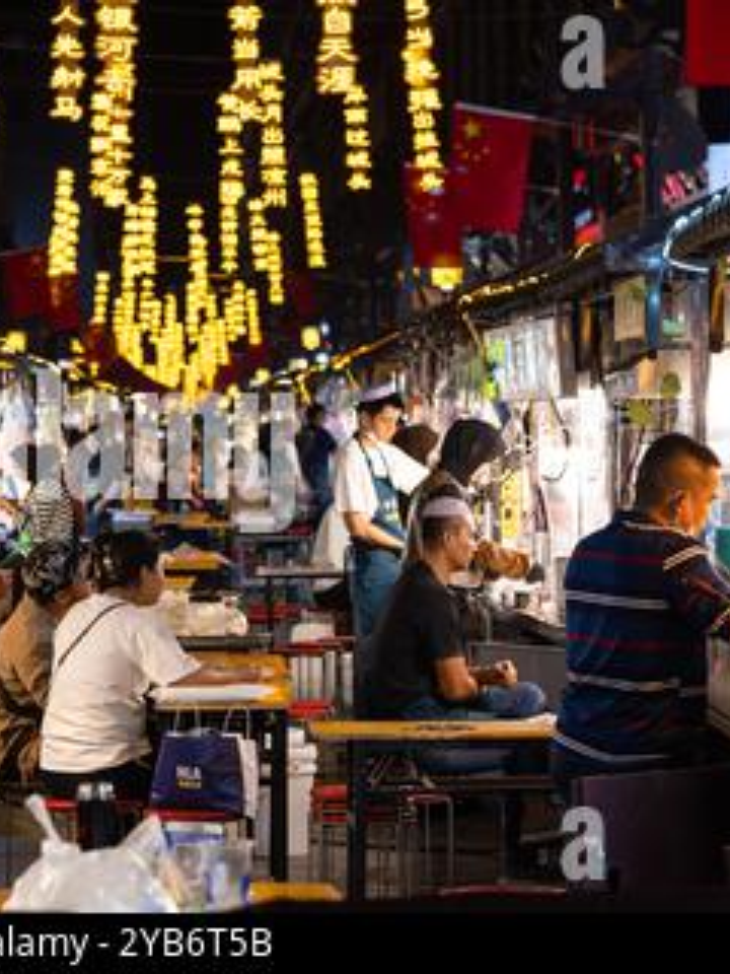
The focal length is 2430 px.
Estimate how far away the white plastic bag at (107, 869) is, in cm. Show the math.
Edge pixels: (1, 905), (180, 908)
Real size ≈ 37.5 cm
Apparent size = √((180 − 1)² + (908 − 905)²) = 179 px
Distance from the camera = focal length × real size / apparent size = 2430 × 37.5 / 179 = 509.1 cm
